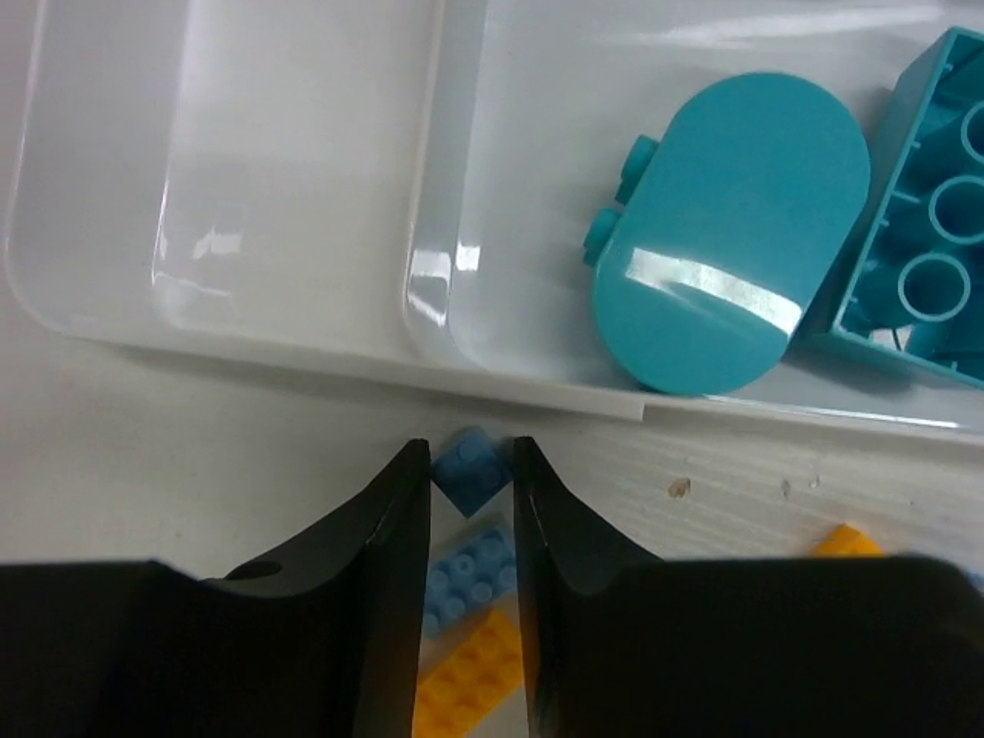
**Question:** To get to the blue square lego at (469, 472), must the tray at (234, 157) move right or left in the picture?
**Answer:** right

**Question:** Horizontally, relative to the orange brick at (480, 675), is the tray at (234, 157) left or right in the picture?
**Answer:** left

**Question:** Does the blue square lego at (469, 472) have a width larger than 1.2 in?
**Answer:** no

